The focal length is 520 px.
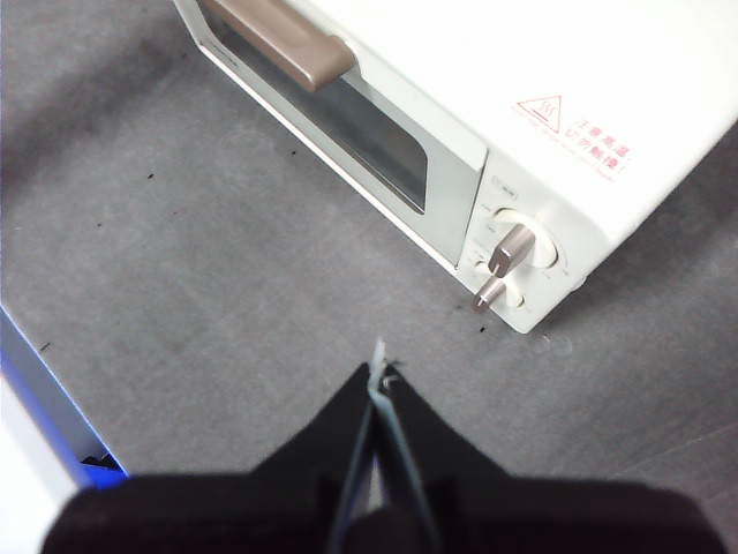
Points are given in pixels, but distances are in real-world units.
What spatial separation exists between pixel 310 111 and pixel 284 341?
0.17 metres

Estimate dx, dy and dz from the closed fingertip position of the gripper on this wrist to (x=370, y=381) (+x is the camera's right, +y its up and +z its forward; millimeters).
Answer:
(-2, 2, -19)

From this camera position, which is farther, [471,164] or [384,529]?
[471,164]

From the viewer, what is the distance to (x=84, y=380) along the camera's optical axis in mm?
385

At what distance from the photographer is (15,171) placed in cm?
43.9

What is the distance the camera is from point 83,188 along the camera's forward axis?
432 millimetres

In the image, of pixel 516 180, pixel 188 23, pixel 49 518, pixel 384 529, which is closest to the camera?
pixel 384 529

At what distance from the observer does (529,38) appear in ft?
0.72

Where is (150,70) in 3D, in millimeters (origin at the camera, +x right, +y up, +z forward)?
(-202, 182, 465)

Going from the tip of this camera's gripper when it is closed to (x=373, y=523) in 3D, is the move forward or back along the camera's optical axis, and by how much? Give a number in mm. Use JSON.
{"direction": "back", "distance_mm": 39}

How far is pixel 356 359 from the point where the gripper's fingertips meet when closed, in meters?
0.25

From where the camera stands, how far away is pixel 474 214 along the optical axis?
10.76 inches

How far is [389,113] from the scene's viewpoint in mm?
261

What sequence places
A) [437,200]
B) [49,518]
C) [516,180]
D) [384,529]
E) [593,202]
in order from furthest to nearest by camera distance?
[49,518], [437,200], [516,180], [593,202], [384,529]

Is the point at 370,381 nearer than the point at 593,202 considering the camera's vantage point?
Yes

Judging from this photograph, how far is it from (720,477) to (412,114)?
1.052 ft

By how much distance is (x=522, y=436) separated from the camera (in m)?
0.36

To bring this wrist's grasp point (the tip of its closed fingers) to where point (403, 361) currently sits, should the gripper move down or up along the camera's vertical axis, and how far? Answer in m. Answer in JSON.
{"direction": "down", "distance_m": 0.038}

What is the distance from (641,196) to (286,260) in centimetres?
27.2

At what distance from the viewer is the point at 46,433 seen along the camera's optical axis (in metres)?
0.38

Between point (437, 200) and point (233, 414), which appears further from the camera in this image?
point (233, 414)

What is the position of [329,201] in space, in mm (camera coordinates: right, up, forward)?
(-40, 60, 422)

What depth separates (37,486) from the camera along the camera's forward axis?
1.193ft

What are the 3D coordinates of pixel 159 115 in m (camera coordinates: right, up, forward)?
(-0.188, 0.137, 0.450)

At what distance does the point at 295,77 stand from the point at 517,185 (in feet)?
0.38

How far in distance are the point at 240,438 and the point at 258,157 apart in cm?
22.4

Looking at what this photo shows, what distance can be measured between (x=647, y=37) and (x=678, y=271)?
232 millimetres
